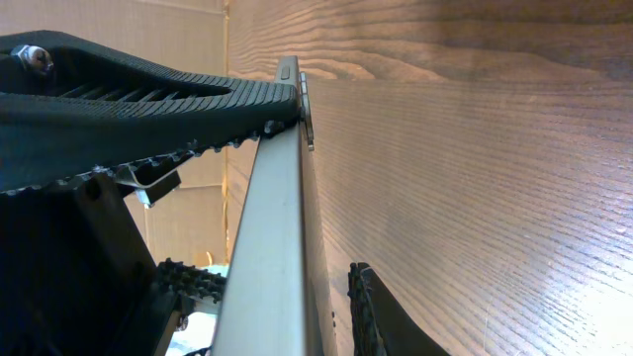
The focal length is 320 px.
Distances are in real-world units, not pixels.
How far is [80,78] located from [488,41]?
0.653ft

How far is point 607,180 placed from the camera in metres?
0.141

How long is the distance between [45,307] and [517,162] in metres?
0.215

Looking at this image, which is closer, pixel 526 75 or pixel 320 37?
pixel 526 75

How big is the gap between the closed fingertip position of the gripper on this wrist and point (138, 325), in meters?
0.073

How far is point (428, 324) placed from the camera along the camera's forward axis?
0.240 m

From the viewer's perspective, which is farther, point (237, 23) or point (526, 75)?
point (237, 23)

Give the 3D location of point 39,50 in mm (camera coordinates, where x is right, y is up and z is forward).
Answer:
(-66, 30, 76)

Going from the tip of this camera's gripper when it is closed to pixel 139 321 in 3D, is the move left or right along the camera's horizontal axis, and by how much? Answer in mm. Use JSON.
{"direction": "left", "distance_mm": 66}

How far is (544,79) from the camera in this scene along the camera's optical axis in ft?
0.527

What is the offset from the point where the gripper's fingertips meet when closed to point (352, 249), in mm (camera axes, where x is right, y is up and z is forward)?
(39, -39, 228)

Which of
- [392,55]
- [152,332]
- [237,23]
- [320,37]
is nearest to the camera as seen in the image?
[152,332]

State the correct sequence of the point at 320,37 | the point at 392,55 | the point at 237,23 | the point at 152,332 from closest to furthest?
the point at 152,332 → the point at 392,55 → the point at 320,37 → the point at 237,23

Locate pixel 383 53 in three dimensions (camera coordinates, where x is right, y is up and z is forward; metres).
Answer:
(0.058, 0.101, 0.265)

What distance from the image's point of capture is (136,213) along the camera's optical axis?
687mm

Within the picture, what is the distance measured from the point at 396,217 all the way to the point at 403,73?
0.373ft

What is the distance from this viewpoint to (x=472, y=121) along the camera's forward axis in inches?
7.79

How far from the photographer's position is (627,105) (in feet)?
0.441

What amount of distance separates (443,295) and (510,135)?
0.118m

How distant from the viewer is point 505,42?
176 mm

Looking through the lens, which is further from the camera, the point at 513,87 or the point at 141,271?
the point at 513,87

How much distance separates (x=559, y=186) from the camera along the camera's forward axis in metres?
0.158

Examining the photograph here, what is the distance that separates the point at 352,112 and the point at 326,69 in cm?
6.8

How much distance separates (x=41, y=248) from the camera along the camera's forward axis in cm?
9.8

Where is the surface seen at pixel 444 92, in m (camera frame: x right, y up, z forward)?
(0.088, 0.056, 0.214)

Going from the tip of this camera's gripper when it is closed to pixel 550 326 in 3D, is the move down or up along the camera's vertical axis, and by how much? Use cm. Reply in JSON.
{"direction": "down", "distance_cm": 4.4}

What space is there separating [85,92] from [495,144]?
195 mm
